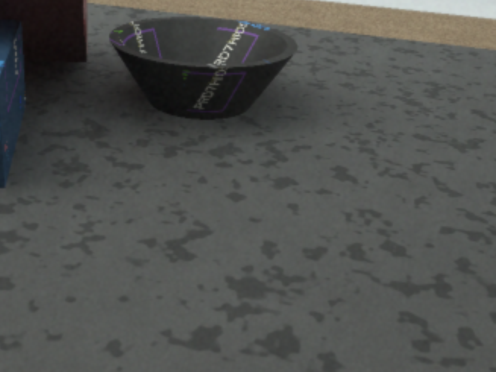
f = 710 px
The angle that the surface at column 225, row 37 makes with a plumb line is 32 deg.
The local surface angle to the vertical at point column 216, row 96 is 32 deg.
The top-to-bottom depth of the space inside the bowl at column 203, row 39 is 3.0 cm.
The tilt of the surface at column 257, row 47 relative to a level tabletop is 58 deg.
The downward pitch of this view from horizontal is 26 deg.
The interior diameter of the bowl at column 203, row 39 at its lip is 8.2 cm.
